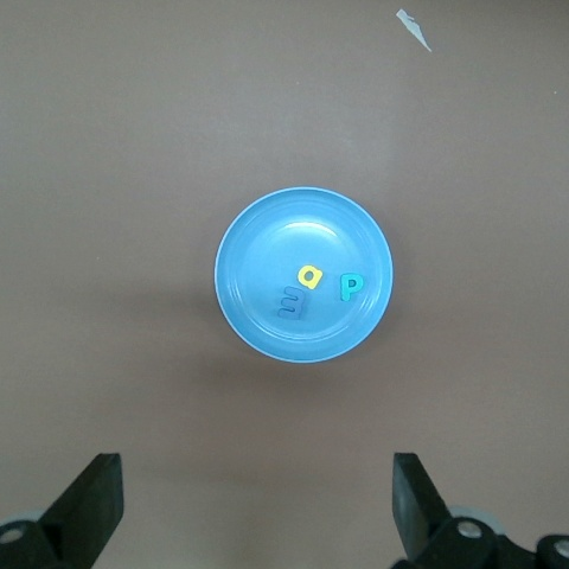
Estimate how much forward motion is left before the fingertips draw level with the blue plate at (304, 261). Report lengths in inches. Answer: 14.4 in
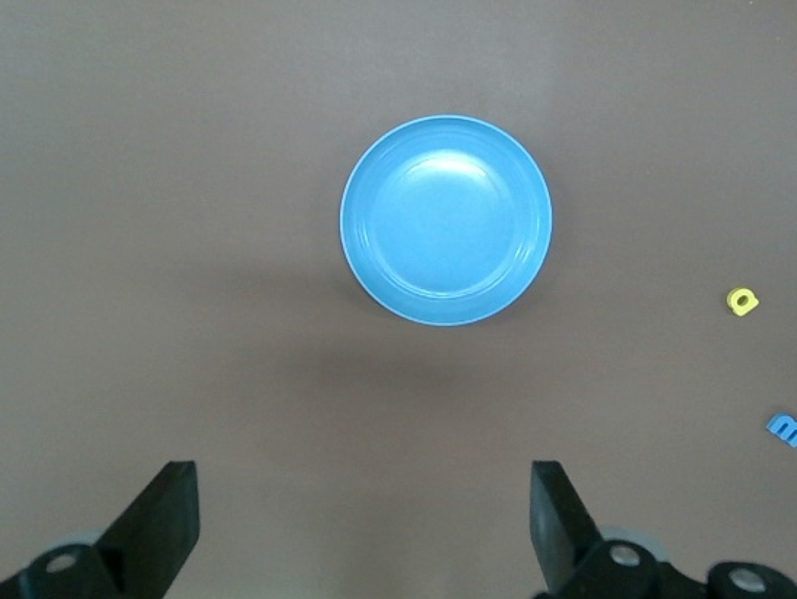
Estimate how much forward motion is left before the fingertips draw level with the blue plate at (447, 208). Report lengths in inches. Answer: 15.2 in
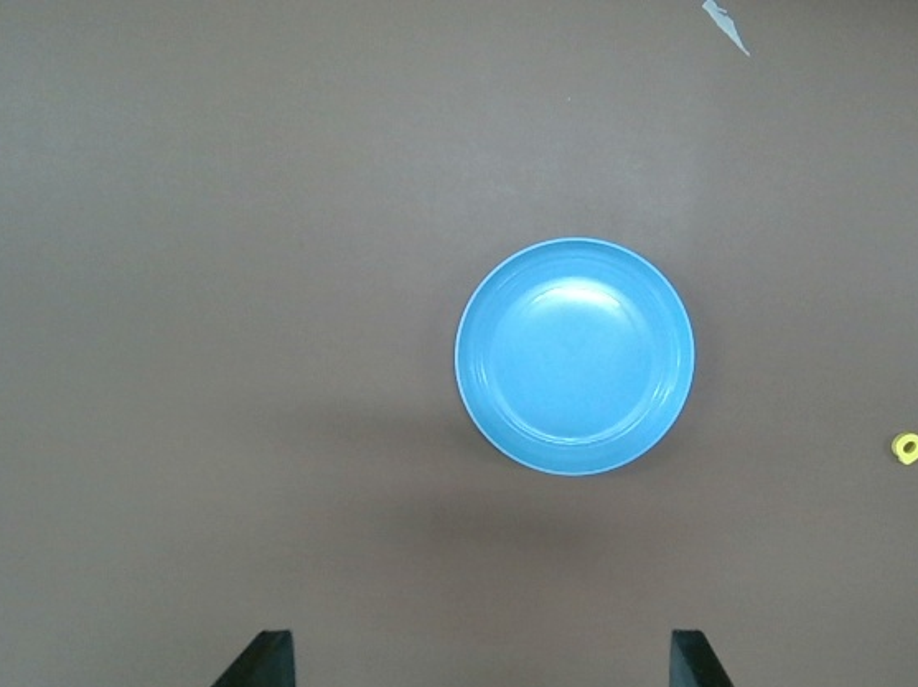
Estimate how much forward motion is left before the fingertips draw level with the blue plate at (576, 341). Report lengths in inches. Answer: 15.2 in
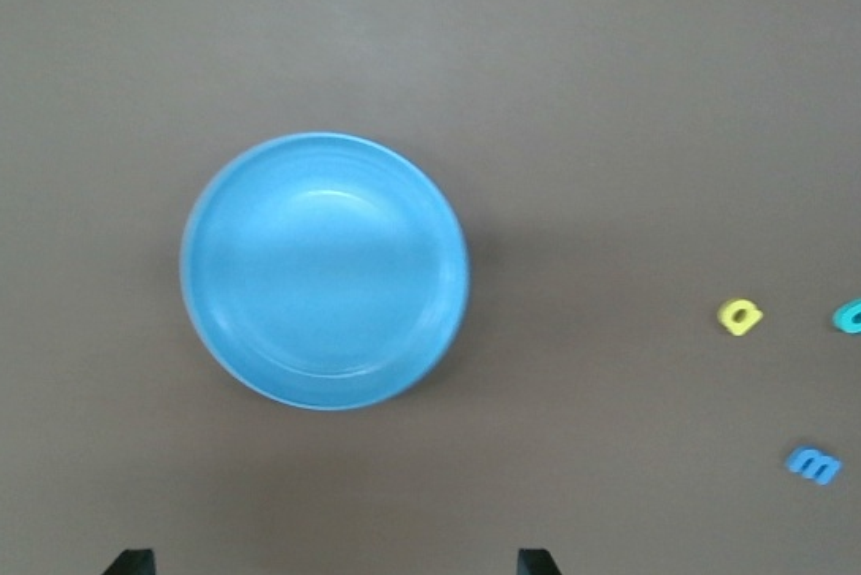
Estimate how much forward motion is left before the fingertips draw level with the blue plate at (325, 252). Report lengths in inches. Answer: 11.2 in
